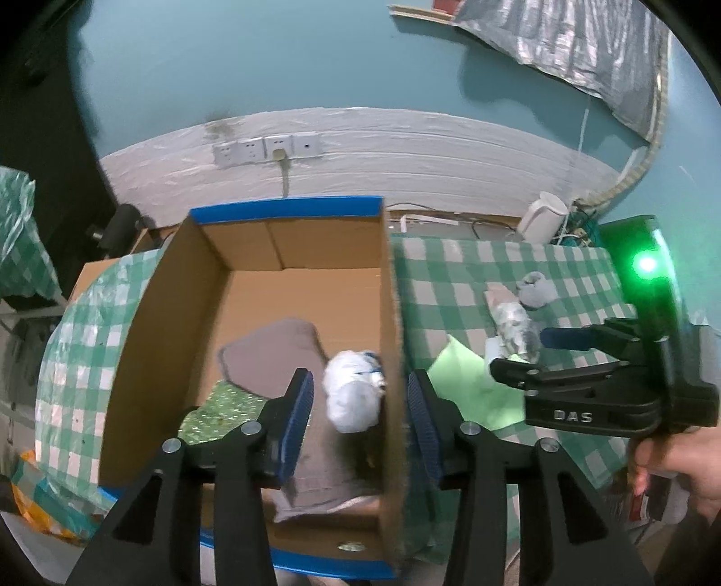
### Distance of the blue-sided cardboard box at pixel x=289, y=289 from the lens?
The blue-sided cardboard box at pixel x=289, y=289 sits about 33.6 cm away.

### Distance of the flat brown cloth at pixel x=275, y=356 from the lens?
The flat brown cloth at pixel x=275, y=356 sits about 25.8 cm away.

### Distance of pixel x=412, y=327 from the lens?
Pixel x=412, y=327 sits about 30.4 cm away.

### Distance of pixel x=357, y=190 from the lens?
Pixel x=357, y=190 sits about 87.6 cm away.

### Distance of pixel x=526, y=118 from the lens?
Pixel x=526, y=118 sits about 61.6 cm away.

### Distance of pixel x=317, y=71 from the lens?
Pixel x=317, y=71 sits about 52.6 cm away.

